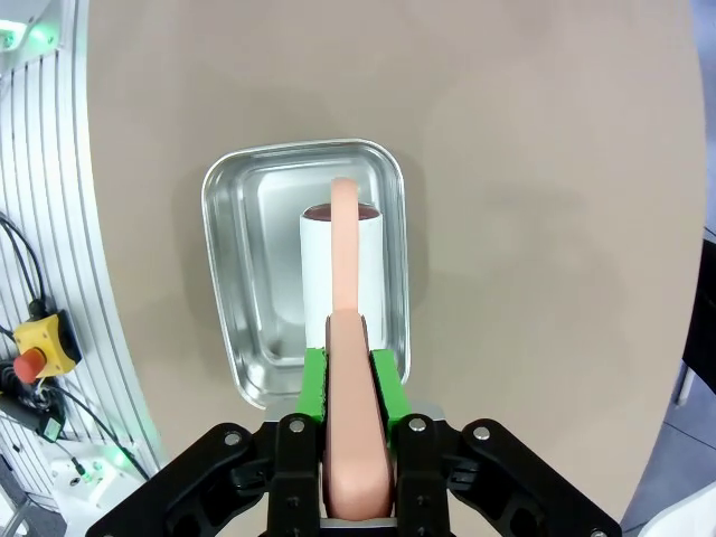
measured distance the point at (444, 27) to the point at (84, 332) (centimetres) = 56.7
the point at (84, 332) camera depth (centimetres) = 47.7
the point at (511, 122) z distance from camera (centimetres) = 29.1
range to the point at (125, 335) (centimetres) = 32.2
